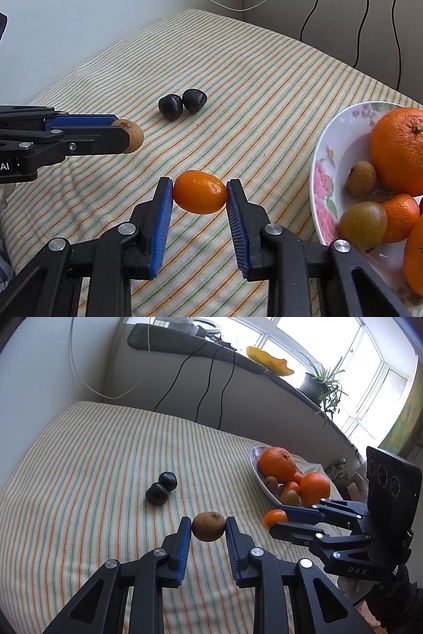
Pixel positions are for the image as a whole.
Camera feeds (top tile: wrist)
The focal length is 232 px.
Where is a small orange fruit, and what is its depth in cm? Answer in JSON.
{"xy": [200, 191], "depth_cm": 11.2}
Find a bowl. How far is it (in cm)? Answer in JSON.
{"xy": [326, 160], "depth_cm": 14.9}
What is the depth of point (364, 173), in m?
0.13
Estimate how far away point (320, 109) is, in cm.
21.6
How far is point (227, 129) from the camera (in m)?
0.22
